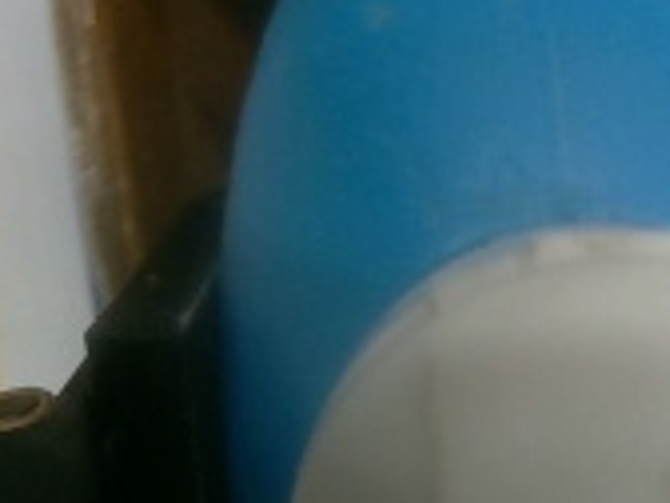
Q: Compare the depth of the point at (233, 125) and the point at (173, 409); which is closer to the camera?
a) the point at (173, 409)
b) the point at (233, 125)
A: a)
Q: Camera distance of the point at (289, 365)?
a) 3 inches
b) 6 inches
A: a)
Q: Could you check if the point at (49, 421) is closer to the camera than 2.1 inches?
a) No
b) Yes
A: a)
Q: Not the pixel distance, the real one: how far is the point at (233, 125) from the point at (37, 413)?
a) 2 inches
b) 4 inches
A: b)
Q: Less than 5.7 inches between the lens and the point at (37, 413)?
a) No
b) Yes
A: b)
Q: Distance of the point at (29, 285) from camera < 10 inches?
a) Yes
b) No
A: b)
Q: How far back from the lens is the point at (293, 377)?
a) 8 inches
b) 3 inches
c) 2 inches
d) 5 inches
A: b)
